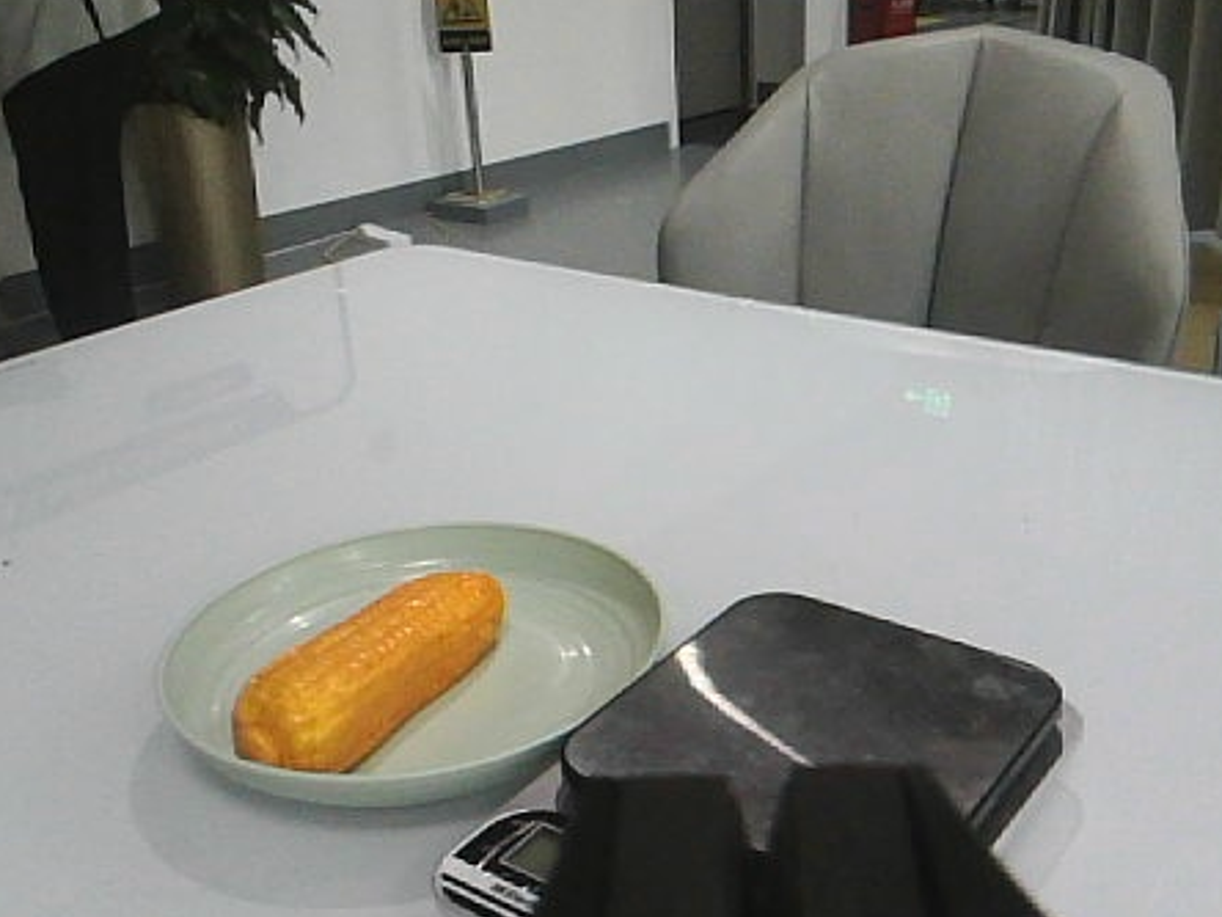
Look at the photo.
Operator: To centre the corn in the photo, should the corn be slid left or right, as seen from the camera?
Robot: right
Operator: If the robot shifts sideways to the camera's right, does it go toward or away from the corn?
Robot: away from
